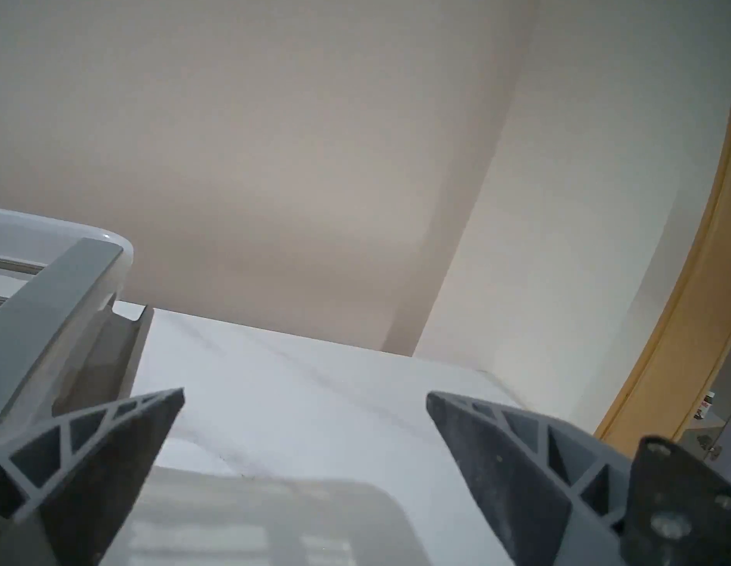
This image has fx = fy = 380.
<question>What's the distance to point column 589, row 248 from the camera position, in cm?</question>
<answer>76.1 centimetres.</answer>
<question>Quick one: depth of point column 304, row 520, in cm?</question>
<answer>36.4 centimetres.</answer>
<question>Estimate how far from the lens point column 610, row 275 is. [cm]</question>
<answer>71.1 centimetres.</answer>
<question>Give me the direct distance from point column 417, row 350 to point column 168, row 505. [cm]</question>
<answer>96.4 centimetres.</answer>
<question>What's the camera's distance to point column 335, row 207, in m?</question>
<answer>0.982 metres.</answer>
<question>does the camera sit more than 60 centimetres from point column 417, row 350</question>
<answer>Yep.</answer>
